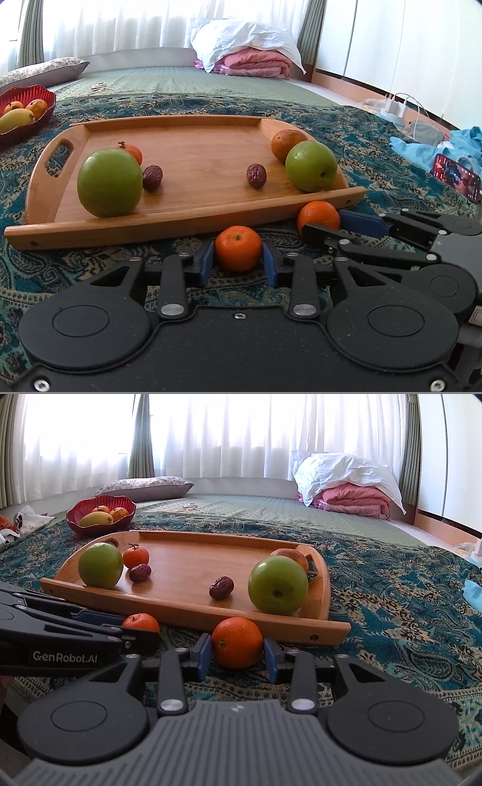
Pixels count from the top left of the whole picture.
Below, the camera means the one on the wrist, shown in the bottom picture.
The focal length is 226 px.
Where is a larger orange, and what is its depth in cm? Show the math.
Position in the image: (237, 642)
Opposite edges: (237, 616), (237, 669)
Size in pixels = 669 - 616 = 53 px
Actual size ≈ 3.4 cm
Distance from the camera = focal length · actual size / size in pixels = 226 · 3.4 / 53 = 14.5 cm
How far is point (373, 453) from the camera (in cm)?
129.8
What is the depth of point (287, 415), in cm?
131.7
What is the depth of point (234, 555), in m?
0.37
